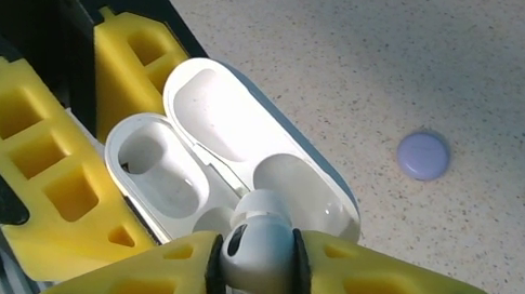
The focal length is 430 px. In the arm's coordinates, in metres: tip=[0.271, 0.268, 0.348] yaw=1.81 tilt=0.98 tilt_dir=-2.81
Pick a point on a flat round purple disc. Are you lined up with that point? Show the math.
Flat round purple disc: at (423, 154)
Spot straight below the gripper: (256, 252)
Offset right in the picture ≈ 0.123 m
Offset up in the picture ≈ 0.136 m
Picture right, in the arm's axes = (cos(yaw), sin(yaw)) = (cos(1.81), sin(1.81)) = (-0.237, 0.972)
Picture up, in the arm's axes = (-sin(yaw), cos(yaw)) = (-0.972, -0.237)
Move = offset right × picture right + offset up × picture up = 0.123 × (-0.237, 0.972) + 0.136 × (-0.972, -0.237) = (-0.161, 0.087) m
Goal = tip + move = (0.271, 0.268) + (-0.161, 0.087) = (0.110, 0.355) m
Length of the move = √((-0.161)² + 0.087²) = 0.183 m
Lined up (within 0.02 m)? 0.183 ≥ 0.02, so no
